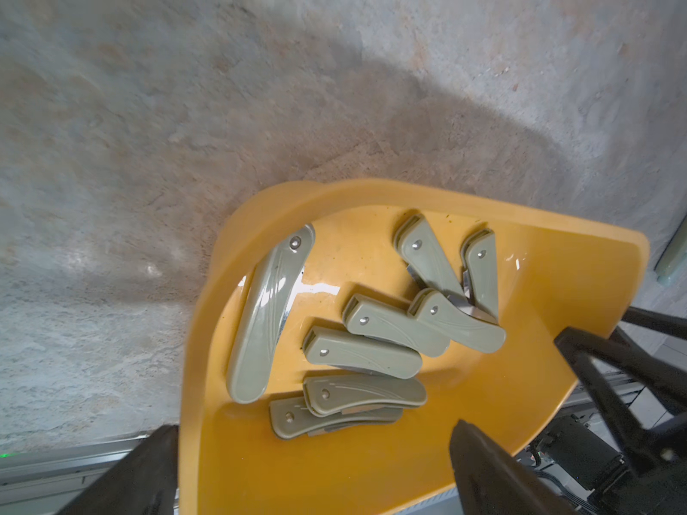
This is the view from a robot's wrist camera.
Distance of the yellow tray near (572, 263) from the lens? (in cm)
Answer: 17.9 cm
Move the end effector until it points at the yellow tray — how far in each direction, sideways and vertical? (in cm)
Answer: 15.7 cm right, then 1.1 cm up
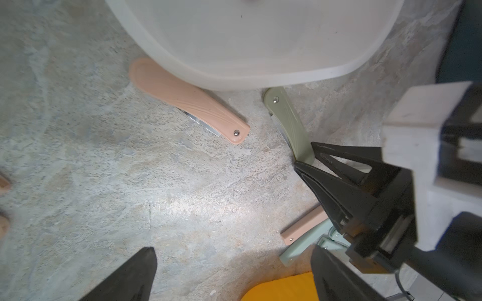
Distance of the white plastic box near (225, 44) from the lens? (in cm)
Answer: 13.0 cm
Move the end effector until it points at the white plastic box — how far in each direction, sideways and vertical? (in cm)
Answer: 0.8 cm left, then 10.2 cm up
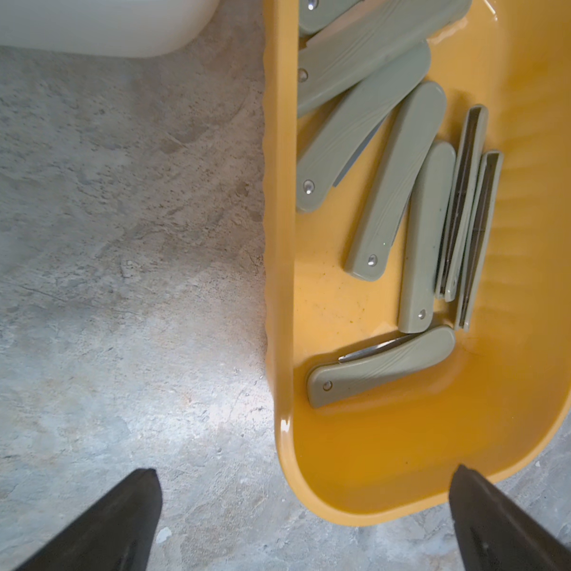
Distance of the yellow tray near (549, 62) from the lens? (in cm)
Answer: 16.5 cm
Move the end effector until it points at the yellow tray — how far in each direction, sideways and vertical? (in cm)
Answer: 12.5 cm right, then 11.6 cm up
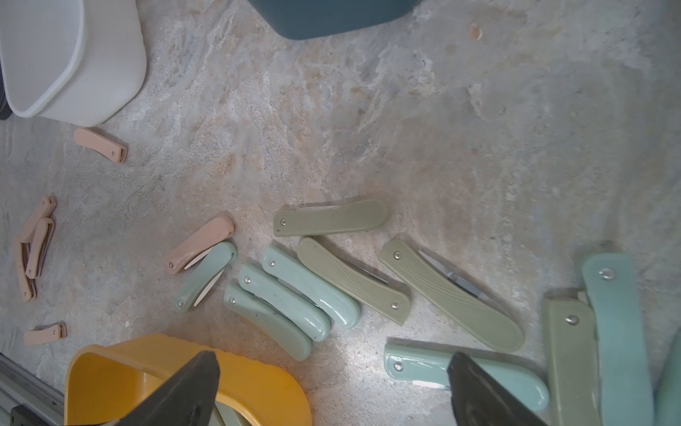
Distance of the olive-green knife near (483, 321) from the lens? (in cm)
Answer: 15.4 cm
